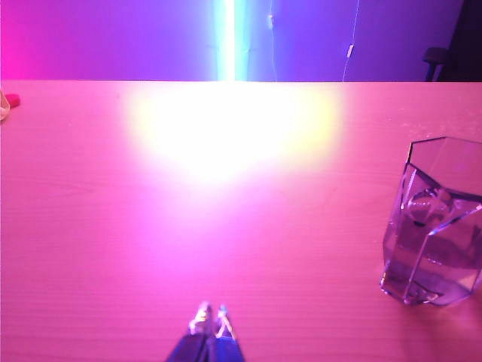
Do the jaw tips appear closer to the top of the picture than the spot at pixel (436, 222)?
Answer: no
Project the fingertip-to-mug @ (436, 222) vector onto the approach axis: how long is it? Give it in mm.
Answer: 93 mm
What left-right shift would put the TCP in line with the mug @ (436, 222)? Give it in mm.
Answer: 113 mm right
